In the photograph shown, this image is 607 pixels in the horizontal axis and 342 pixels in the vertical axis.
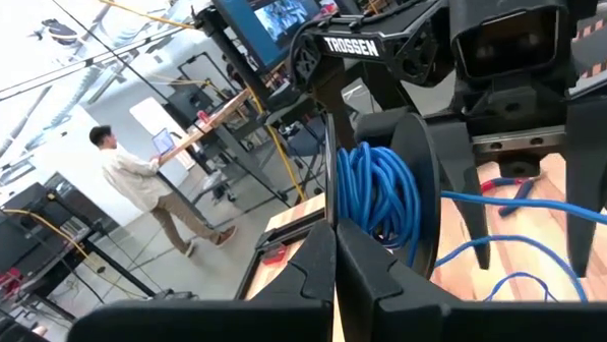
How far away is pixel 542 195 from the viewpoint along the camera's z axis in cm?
51.4

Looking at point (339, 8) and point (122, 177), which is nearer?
point (339, 8)

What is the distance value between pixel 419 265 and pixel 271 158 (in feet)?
11.999

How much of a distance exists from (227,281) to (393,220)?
2.761 meters

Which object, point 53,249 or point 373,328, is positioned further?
point 53,249

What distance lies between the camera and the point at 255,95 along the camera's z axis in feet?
3.913

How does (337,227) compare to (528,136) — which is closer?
(337,227)

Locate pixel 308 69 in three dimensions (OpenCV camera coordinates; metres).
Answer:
(0.007, -0.144, 0.473)

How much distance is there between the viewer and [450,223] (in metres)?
0.592

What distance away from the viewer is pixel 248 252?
283.0 cm

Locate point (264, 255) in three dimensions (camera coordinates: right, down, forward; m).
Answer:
(-0.107, 0.234, 0.905)

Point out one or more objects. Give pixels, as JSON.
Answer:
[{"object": "blue cord", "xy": [378, 197]}, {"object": "round dark spool", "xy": [425, 197]}]

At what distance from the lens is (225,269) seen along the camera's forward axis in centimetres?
287.5

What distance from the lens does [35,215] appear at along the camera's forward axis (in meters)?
2.289

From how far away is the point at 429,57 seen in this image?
27.1 centimetres

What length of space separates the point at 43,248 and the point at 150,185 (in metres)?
0.978

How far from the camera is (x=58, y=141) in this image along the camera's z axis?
16.224 feet

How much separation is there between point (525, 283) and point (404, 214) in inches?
16.61
